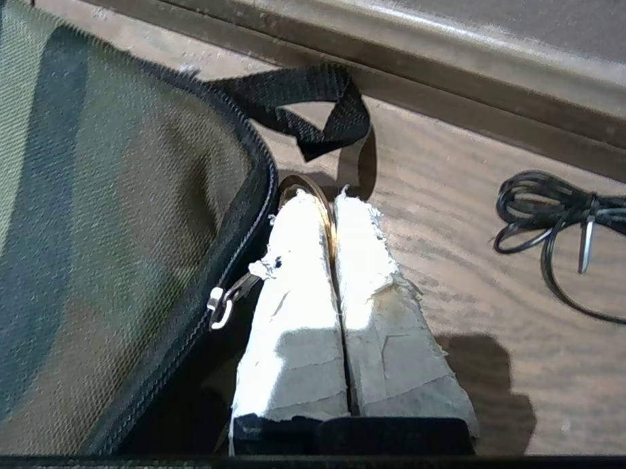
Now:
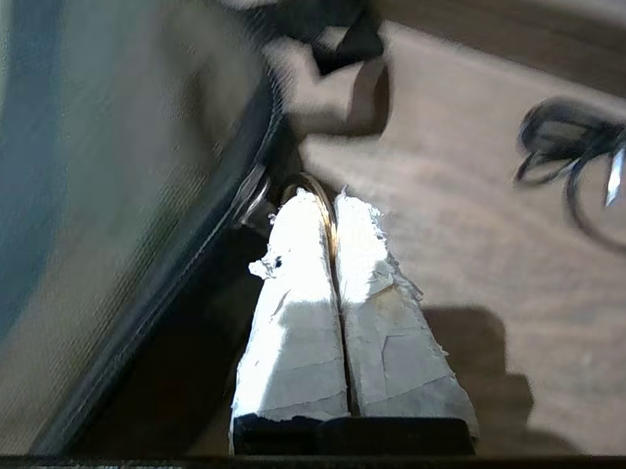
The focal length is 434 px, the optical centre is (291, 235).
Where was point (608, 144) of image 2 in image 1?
[579, 216]
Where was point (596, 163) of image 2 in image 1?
[568, 233]
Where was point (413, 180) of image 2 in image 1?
[397, 248]
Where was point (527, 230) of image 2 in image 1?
[505, 297]
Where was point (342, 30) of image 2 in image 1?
[328, 106]
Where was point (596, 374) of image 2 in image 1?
[576, 441]
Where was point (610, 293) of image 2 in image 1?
[586, 360]
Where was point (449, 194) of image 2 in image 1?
[430, 262]
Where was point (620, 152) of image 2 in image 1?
[590, 223]
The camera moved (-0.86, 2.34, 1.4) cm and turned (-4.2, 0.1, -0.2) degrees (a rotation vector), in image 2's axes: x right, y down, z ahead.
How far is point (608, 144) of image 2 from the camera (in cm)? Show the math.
Match in image 1: (579, 216)
Lens distortion: small
Without the rotation = (579, 216) rotated by (4.2, -0.1, 0.2) degrees = (580, 185)
Disparity in y = 185 - 144 = 41 px
Pixels from centre = 185 - 235 = -50 px
Depth = (focal length * move down - pixels from centre * move ahead) / disparity = (434 * 2.34 - (-50) * 1.4) / 41 = (1015.56 - (-70)) / 41 = 1085.56 / 41 = 26.5 cm
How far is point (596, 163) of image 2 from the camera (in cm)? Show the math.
Match in image 1: (568, 233)
Lens distortion: small
Without the rotation = (568, 233) rotated by (4.2, -0.1, 0.2) degrees = (568, 202)
Disparity in y = 202 - 163 = 39 px
Pixels from centre = 202 - 235 = -33 px
Depth = (focal length * move down - pixels from centre * move ahead) / disparity = (434 * 2.34 - (-33) * 1.4) / 39 = (1015.56 - (-46.2)) / 39 = 1061.76 / 39 = 27.2 cm
